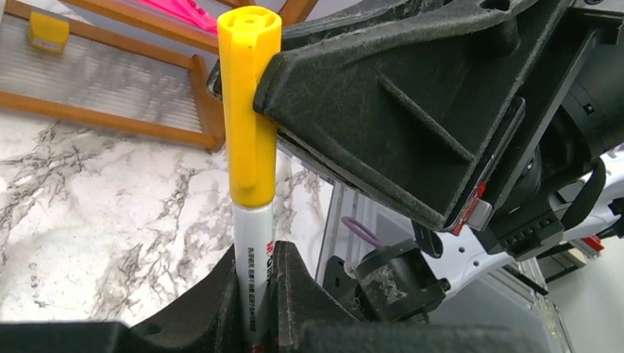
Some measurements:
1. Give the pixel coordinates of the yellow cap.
(247, 100)
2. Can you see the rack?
Yes.
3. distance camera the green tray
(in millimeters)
I can't spot any green tray.
